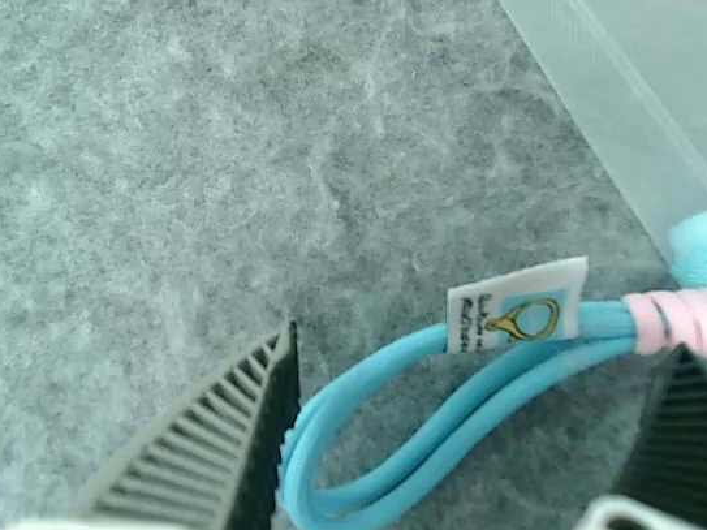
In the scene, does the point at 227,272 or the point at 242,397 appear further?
the point at 227,272

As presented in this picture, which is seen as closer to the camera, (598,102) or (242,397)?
(242,397)

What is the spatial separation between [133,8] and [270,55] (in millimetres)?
46

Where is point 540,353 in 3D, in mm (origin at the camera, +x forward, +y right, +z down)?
(135, 43, 20)

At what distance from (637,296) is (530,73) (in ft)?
0.20

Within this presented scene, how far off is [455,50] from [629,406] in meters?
0.10

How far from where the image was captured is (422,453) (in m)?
0.14

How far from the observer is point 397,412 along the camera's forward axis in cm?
14.3

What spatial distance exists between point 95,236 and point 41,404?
46 mm

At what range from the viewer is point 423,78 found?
0.15m

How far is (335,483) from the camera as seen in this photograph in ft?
0.47

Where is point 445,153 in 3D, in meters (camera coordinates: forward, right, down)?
(0.151, 0.024, -0.029)

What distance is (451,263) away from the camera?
0.15 meters

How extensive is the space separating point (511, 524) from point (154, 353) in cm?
9.7

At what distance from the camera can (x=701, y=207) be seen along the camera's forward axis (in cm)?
14.2

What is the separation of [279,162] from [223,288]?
0.04 m

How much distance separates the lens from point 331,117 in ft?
0.51

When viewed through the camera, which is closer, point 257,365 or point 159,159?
point 257,365

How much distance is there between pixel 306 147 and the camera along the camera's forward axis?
15.6 cm

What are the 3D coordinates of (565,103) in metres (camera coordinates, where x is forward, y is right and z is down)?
(0.149, 0.054, -0.041)

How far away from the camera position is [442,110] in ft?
0.50
